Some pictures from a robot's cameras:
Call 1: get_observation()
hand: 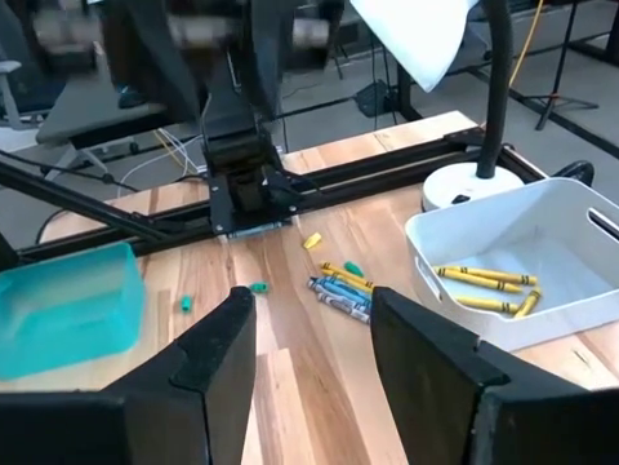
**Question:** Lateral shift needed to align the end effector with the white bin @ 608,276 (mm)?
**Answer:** 316 millimeters to the right

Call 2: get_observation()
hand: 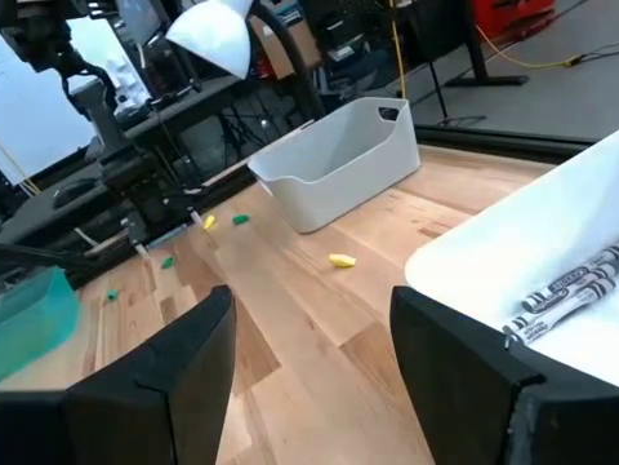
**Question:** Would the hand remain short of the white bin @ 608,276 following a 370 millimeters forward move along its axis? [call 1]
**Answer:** No

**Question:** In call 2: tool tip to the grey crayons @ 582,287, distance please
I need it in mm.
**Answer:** 230 millimeters

